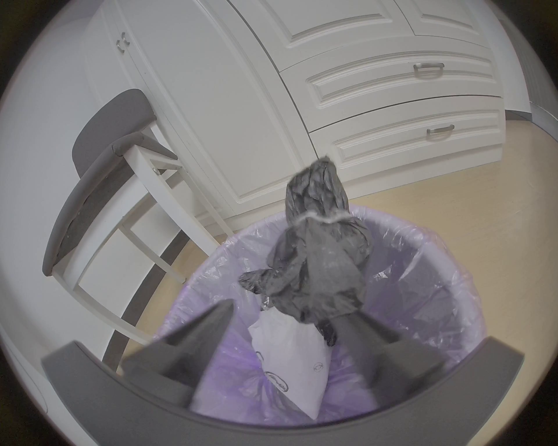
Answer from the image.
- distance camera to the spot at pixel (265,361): 11 cm
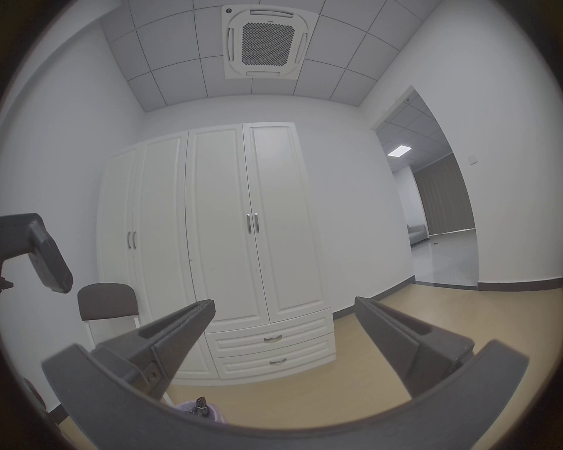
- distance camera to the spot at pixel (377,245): 164 cm
